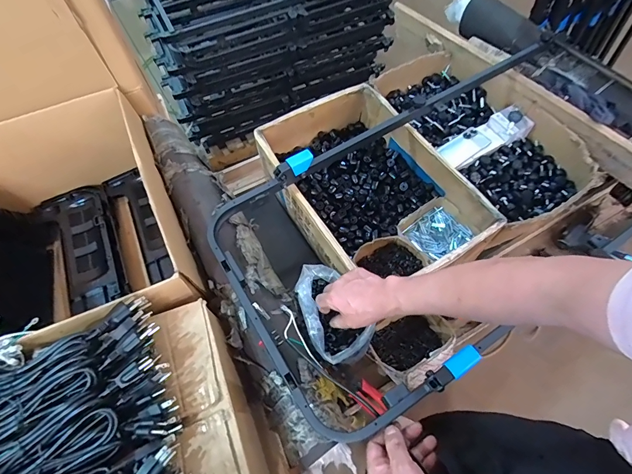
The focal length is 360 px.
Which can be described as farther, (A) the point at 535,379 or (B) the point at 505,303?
(A) the point at 535,379

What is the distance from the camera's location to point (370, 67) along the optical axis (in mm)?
1969

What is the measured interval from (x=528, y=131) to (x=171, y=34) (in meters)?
1.294

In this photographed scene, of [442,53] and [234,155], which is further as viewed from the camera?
[234,155]

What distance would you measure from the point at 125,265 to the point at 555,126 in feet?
3.732

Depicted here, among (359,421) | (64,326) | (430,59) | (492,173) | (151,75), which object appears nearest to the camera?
(64,326)

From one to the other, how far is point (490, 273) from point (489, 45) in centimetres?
95.7

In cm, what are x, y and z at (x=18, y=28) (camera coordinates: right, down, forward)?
(-56.5, -39.5, 68.3)

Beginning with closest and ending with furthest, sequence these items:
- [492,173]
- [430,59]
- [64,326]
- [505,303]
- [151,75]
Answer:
[505,303] → [64,326] → [492,173] → [430,59] → [151,75]

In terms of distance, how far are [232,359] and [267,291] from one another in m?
0.133

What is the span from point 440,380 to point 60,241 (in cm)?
93.9

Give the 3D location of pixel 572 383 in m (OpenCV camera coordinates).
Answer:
(0.813, 0.465, 1.142)

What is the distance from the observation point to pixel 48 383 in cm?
49.9

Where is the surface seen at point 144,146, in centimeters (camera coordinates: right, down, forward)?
(-39.2, -20.8, 82.3)

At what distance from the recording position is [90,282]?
2.776ft

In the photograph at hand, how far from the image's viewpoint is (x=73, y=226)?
3.052ft

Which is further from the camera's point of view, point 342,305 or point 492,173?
point 492,173

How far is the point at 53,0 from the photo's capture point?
65.5cm

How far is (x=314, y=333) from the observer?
0.650 m

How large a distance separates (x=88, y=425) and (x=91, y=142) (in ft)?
2.377

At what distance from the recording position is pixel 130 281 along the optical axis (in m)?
0.874

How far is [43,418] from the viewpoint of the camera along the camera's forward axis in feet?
1.636

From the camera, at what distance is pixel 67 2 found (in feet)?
2.203
